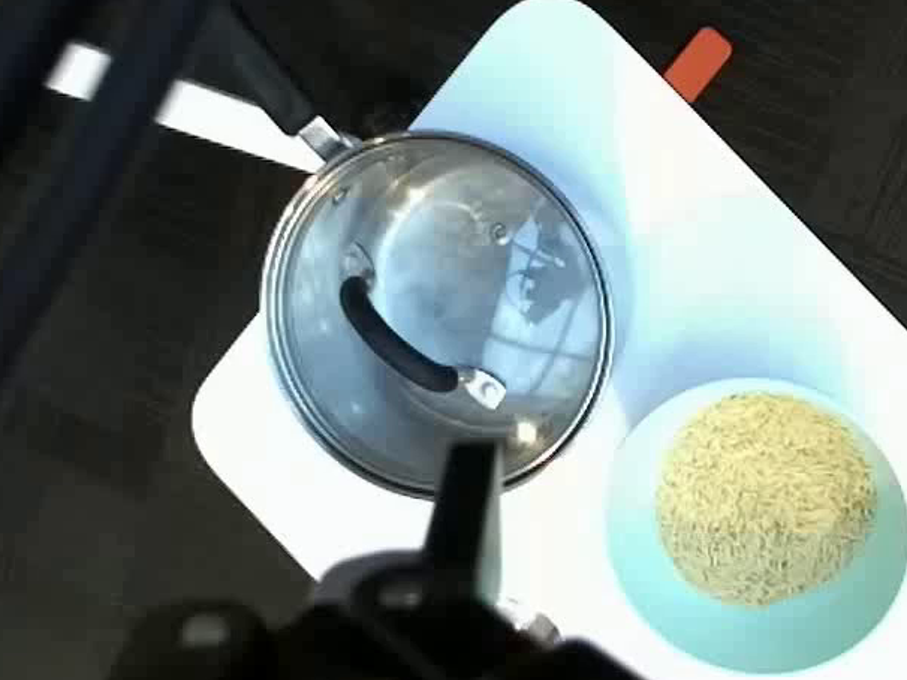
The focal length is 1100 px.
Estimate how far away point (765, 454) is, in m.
0.561
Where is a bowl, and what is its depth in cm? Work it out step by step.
Location: (788, 635)
Endpoints: (757, 379), (757, 673)
Span in the image = 673 - 379 = 294 px
Physical span ≈ 14.4 cm
Distance from the camera = focal length * physical span / span in the image = 1100 * 14.4 / 294 = 53.9 cm
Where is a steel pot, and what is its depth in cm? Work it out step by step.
Location: (434, 276)
Endpoints: (263, 279), (603, 277)
Span in the image = sqrt((603 - 263)^2 + (279 - 277)^2) = 340 px
Physical span ≈ 15.8 cm
Distance from the camera = focal length * physical span / span in the image = 1100 * 15.8 / 340 = 51.1 cm
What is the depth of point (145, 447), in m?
1.509
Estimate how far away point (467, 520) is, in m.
0.132
